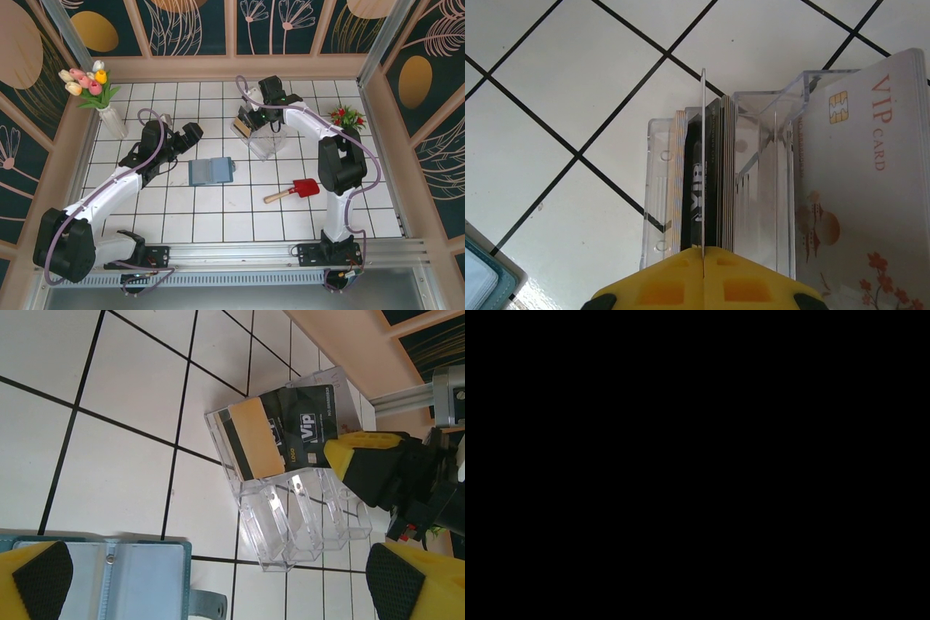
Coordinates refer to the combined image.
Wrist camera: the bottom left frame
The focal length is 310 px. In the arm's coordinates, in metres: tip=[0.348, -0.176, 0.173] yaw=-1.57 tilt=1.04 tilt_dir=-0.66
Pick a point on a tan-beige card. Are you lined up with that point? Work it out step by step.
Tan-beige card: pixel (257, 443)
Where the gripper would land if it went straight down: (38, 544)
Offset right in the picture ≈ 0.188 m
Offset up in the picture ≈ 0.103 m
Picture right, in the arm's axes = (cos(yaw), sin(yaw)) = (cos(-1.57), sin(-1.57)) = (0.001, -1.000)
Picture up, in the arm's axes = (-sin(yaw), cos(yaw)) = (1.000, 0.001)
Move = offset right · picture right + offset up · picture up = 0.188 · (0.001, -1.000) + 0.103 · (1.000, 0.001) = (0.103, -0.188) m
New position = tip + move = (0.348, -0.176) + (0.103, -0.188) = (0.451, -0.364) m
Length of the move = √(0.103² + (-0.188)²) = 0.214 m
Lined up (within 0.02 m)? 0.214 ≥ 0.02, so no
